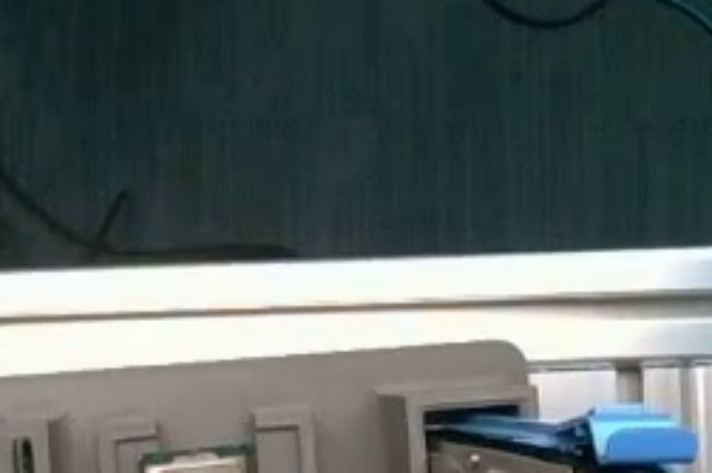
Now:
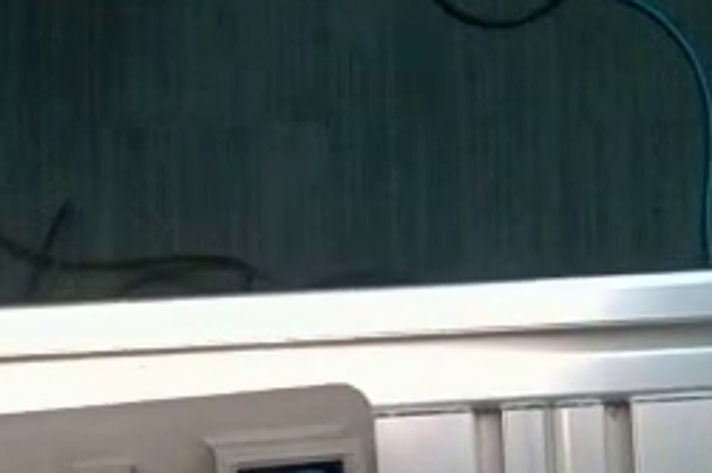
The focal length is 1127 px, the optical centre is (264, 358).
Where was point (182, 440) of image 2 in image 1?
[356, 388]
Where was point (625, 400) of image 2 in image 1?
out of view
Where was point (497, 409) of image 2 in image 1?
[638, 367]
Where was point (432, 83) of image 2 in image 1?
[480, 80]
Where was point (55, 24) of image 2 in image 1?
[114, 16]
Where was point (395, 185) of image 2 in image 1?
[443, 179]
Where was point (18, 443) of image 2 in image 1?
[203, 389]
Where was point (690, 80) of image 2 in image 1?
out of view
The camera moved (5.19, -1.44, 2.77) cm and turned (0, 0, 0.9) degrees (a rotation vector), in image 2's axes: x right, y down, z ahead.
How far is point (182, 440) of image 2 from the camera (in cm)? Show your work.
Match in image 1: (356, 388)
Lens distortion: small
Without the rotation = (356, 388) rotated by (0, 0, -0.9) degrees = (356, 387)
Parallax in x = 356 - 182 = 174 px
Pixels from centre = 356 - 264 = 92 px
Depth = (focal length · move right - pixels from centre · move ahead) / parallax = (1127 · 5.19 - 92 · 2.77) / 174 = (5849.13 - 254.84) / 174 = 5594.29 / 174 = 32.2 cm
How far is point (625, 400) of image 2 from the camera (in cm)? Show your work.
Match in image 1: out of view, so can't triangulate
Depth by eye ≈ 33.9 cm
